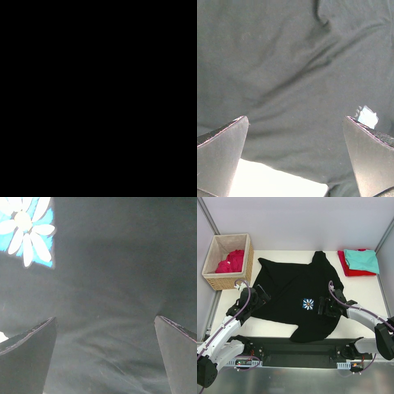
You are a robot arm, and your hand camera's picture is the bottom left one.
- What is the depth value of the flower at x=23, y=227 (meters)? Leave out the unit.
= 0.155
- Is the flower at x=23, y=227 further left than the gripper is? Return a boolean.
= True
